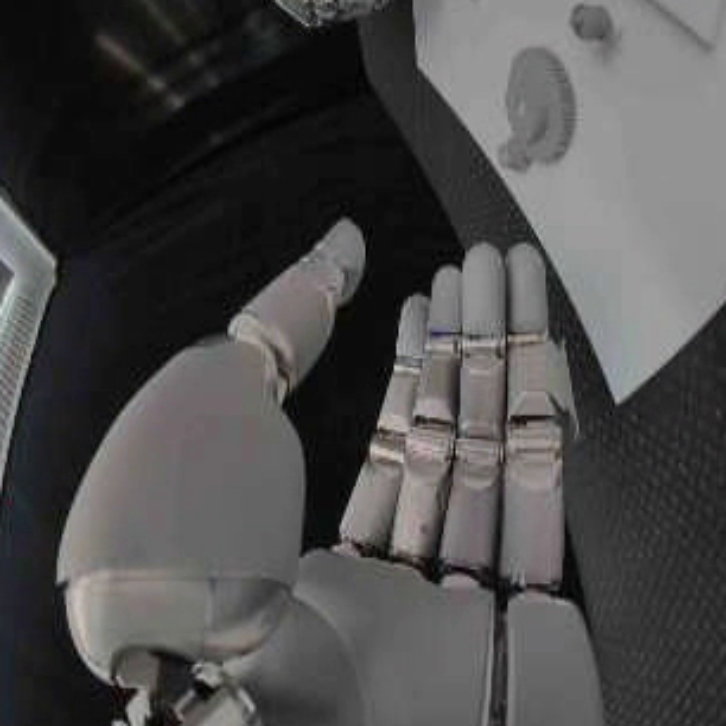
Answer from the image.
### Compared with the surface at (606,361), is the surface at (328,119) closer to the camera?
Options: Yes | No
No

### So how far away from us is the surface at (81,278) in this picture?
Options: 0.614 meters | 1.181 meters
1.181 meters

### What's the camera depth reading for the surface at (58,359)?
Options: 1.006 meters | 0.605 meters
1.006 meters

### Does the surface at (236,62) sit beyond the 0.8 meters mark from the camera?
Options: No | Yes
Yes

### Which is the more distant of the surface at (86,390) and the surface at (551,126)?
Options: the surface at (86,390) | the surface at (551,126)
the surface at (86,390)

